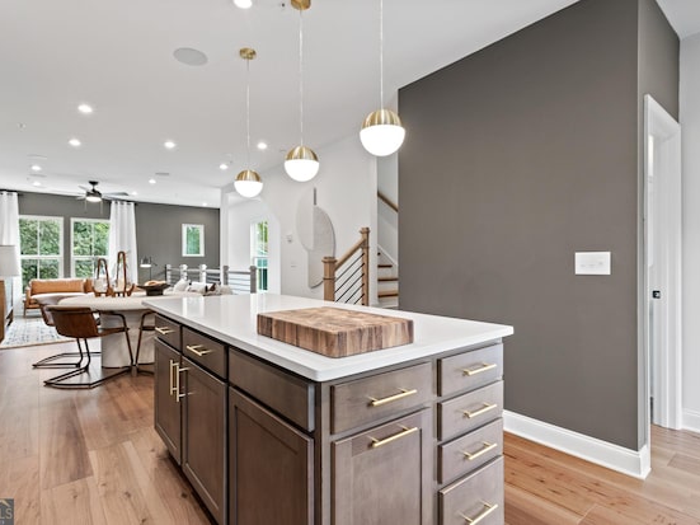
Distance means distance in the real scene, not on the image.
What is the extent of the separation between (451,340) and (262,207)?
9.01 m

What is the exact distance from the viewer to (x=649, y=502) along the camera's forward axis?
197 cm

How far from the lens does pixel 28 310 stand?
27.1 feet

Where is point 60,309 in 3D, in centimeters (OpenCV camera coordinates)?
(-267, 43, 361)

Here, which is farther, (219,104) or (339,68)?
(219,104)

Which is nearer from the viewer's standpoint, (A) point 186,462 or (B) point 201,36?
(A) point 186,462

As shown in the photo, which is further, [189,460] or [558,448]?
[558,448]

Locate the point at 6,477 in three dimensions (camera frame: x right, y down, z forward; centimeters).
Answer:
(-188, 117, 213)

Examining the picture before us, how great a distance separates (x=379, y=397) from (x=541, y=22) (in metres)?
2.68

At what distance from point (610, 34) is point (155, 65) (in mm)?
3176

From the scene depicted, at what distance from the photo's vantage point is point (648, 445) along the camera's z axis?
2.30 meters

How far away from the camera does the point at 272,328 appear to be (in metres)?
1.41

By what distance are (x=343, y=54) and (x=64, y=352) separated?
194 inches

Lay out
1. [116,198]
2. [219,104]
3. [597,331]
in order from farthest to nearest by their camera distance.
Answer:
[116,198], [219,104], [597,331]

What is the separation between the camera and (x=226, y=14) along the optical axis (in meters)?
2.51

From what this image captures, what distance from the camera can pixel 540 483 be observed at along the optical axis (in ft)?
7.00

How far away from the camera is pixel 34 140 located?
16.5 ft

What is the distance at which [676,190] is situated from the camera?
2.79 metres

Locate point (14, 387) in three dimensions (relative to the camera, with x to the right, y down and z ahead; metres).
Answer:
(-3.15, 1.17, 3.67)

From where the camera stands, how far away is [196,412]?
70.8 inches

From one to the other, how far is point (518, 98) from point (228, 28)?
203cm

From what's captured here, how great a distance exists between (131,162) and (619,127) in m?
6.41

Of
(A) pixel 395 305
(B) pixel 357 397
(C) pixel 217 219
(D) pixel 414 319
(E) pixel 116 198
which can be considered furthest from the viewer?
(C) pixel 217 219
